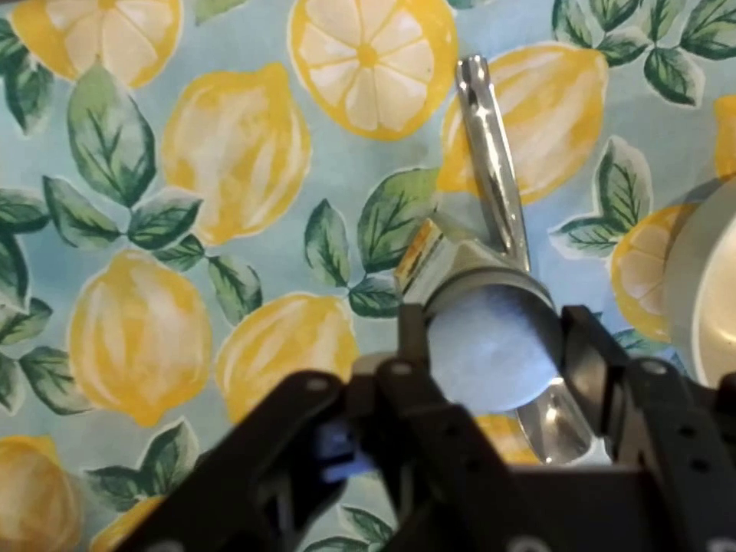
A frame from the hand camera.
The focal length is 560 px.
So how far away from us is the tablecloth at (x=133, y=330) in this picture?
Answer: 28.4 cm
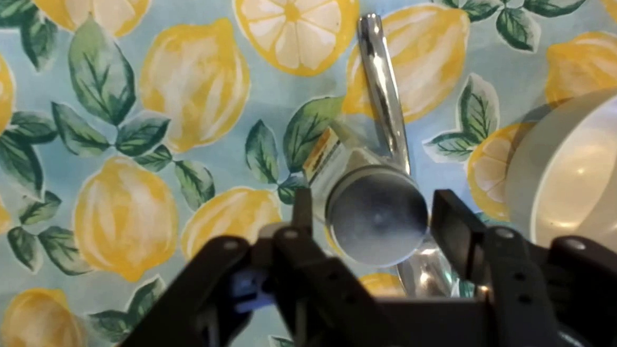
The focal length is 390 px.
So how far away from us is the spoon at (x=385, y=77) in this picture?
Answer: 24.6 cm
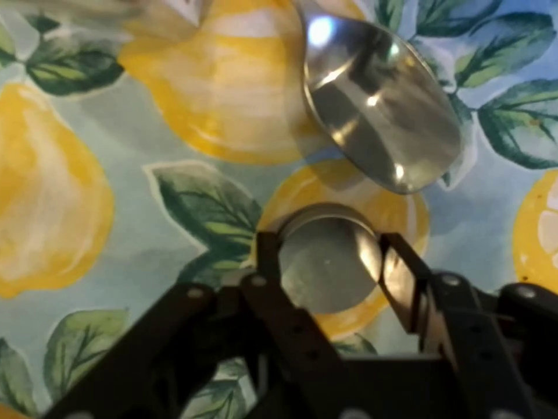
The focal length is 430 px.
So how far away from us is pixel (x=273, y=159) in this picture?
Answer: 16.0 cm
